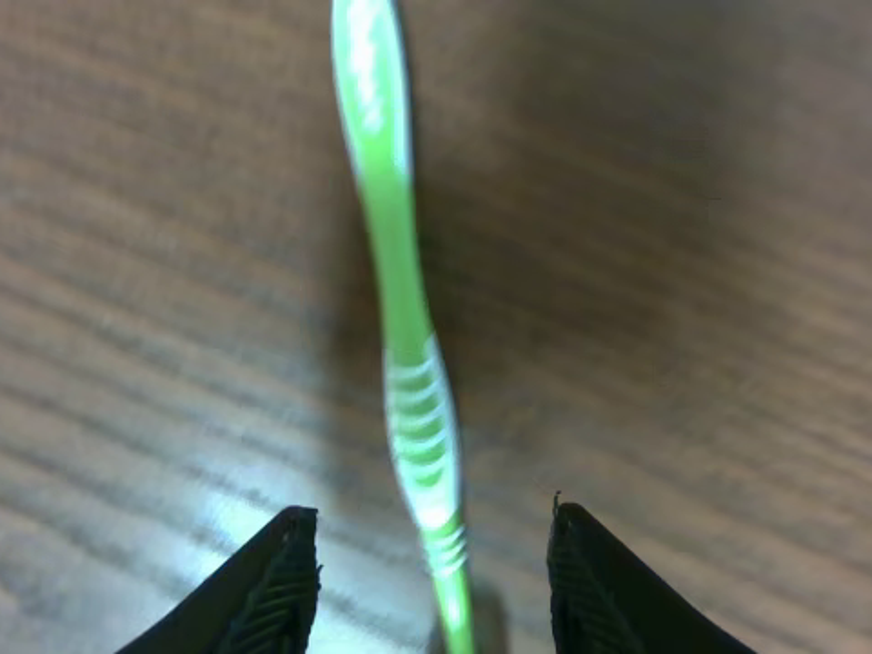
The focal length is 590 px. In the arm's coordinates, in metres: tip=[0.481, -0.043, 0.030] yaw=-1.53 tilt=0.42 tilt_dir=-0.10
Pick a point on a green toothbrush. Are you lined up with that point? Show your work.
Green toothbrush: at (402, 346)
Going straight down, the gripper lands at: (407, 476)
Error right in the image ≈ -0.001 m
Error up in the image ≈ 0.029 m
Image right, in the arm's axes = (cos(yaw), sin(yaw)) = (cos(-1.53), sin(-1.53)) = (0.041, -0.999)
Image up, in the arm's axes = (-sin(yaw), cos(yaw)) = (0.999, 0.041)
Move = error right × image right + error up × image up = -0.001 × (0.041, -0.999) + 0.029 × (0.999, 0.041) = (0.029, 0.002) m
New position = tip + move = (0.481, -0.043) + (0.029, 0.002) = (0.510, -0.041) m
Length of the move = √(0.029² + 0.002²) = 0.029 m
Lined up (within 0.02 m)? 0.029 ≥ 0.02, so no
